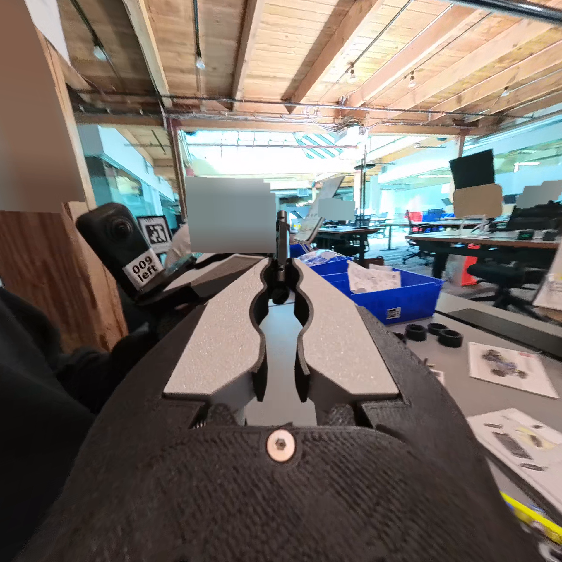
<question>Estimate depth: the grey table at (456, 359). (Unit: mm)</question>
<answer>468 millimeters</answer>
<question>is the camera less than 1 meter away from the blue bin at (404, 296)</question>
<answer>yes</answer>
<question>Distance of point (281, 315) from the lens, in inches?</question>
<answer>28.8 inches</answer>
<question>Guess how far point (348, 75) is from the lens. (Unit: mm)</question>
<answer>4244 millimeters</answer>
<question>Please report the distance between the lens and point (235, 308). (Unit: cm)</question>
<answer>9.2 centimeters</answer>
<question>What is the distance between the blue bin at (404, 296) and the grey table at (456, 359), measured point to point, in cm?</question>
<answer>18.4 centimeters</answer>
